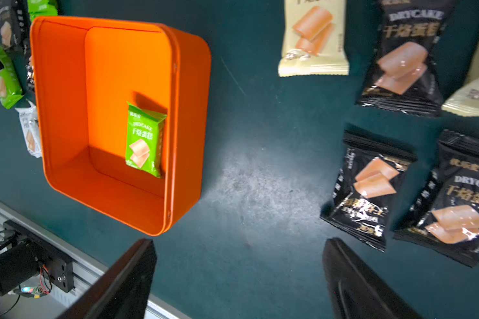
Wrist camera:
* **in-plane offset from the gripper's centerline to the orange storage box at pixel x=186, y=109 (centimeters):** 5 left, then 2 up
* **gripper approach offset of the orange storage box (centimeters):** 12
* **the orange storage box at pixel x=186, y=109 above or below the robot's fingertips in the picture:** above
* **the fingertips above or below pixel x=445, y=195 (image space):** below
